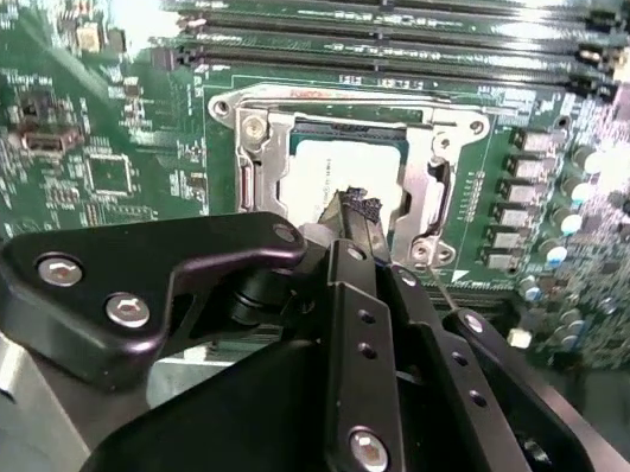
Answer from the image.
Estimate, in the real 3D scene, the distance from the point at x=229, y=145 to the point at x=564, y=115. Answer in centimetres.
Roughly 12 centimetres.
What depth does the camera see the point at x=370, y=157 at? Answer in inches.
Roughly 7 inches.
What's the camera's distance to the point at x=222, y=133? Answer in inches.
Roughly 7 inches.
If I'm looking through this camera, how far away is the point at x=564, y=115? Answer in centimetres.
Roughly 17 centimetres.
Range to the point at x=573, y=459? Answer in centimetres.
Roughly 9 centimetres.
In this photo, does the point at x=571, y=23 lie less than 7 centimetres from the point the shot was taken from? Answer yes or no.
No.
